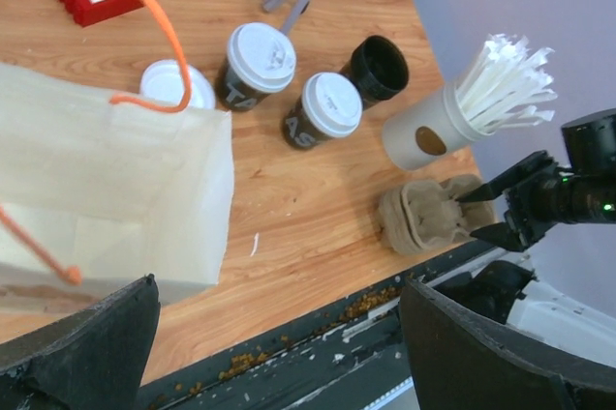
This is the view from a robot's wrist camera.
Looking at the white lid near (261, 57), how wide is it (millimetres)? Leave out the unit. 85
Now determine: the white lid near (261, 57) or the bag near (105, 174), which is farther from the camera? white lid
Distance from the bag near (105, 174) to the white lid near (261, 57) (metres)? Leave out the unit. 0.26
